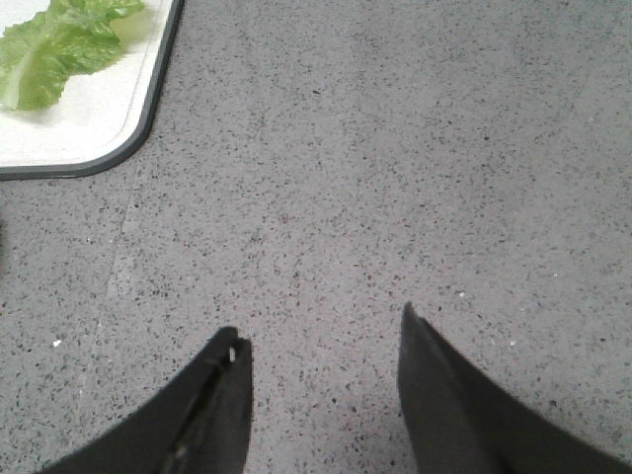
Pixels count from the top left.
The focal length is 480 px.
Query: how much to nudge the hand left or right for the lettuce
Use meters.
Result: Left by 0.195 m.
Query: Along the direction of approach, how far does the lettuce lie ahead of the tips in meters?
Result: About 0.309 m.
